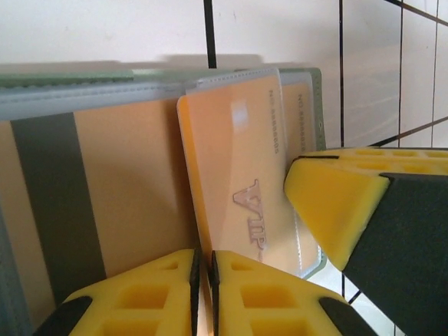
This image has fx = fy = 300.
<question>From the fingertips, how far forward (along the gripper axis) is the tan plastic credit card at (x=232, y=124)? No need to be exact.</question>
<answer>3 cm</answer>
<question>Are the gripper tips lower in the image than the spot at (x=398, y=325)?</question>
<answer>no</answer>
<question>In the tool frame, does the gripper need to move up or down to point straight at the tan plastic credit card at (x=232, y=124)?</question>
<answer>up</answer>
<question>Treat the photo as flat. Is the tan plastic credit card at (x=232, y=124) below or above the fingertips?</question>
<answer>above</answer>
